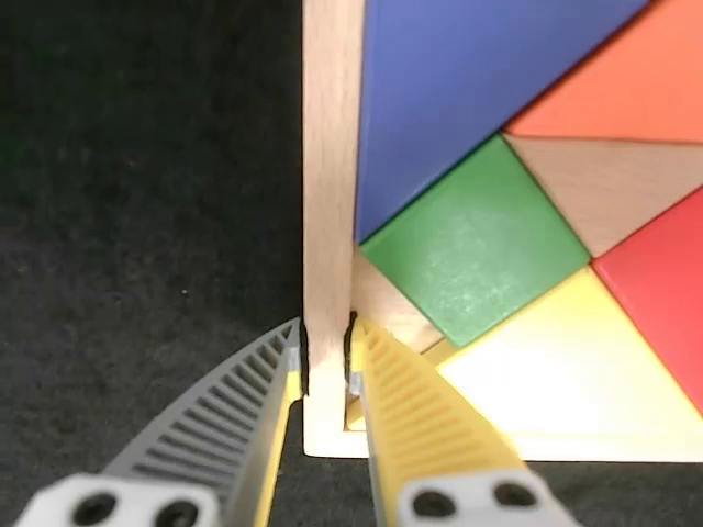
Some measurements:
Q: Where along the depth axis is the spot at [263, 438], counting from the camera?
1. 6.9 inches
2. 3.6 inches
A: 2. 3.6 inches
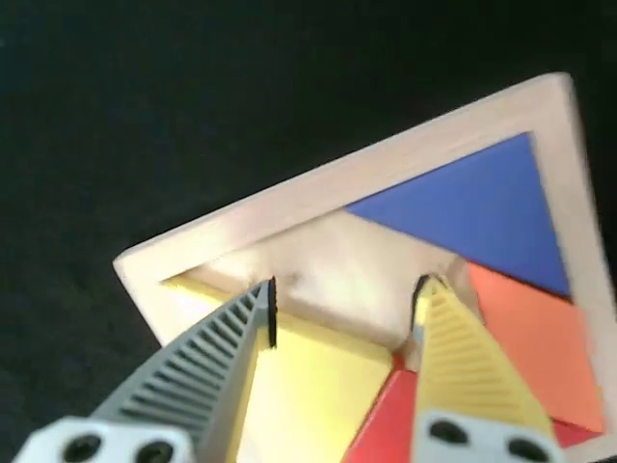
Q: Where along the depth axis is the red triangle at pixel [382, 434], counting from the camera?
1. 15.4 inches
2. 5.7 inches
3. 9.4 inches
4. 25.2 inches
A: 2. 5.7 inches
